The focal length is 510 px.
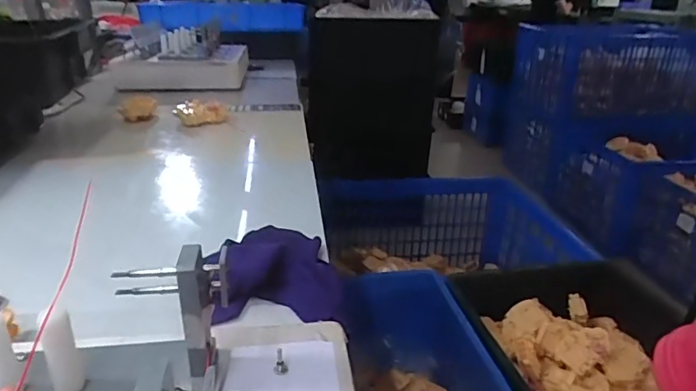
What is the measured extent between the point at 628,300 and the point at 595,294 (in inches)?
2.88

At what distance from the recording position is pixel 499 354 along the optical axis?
89.0 centimetres

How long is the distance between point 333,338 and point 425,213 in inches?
59.15

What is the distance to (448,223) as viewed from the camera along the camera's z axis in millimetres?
1849

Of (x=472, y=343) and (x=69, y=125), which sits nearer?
(x=472, y=343)

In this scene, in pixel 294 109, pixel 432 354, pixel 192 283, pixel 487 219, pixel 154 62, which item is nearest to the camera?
pixel 192 283

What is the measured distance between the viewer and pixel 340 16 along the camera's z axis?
217.3 centimetres

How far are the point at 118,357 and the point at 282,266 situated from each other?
209mm

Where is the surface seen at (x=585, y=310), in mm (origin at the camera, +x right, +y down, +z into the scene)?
(539, 261, 1151)

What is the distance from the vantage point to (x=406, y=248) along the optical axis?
6.049 ft

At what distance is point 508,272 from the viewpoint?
1.13m

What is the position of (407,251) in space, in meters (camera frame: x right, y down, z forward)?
(0.217, 0.203, 1.846)

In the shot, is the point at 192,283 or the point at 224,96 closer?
the point at 192,283

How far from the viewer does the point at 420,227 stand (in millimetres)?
1842

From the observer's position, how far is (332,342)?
0.34 metres

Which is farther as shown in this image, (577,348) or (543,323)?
(543,323)

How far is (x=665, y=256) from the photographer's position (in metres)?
1.94

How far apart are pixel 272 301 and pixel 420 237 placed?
1402mm

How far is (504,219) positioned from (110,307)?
1.35 m

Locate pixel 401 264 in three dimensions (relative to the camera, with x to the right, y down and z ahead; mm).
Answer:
(176, 227, 1668)

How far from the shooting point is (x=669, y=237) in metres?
1.91

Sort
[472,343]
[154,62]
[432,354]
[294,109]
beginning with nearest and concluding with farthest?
[472,343]
[432,354]
[294,109]
[154,62]

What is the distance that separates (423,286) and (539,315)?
26.9 centimetres
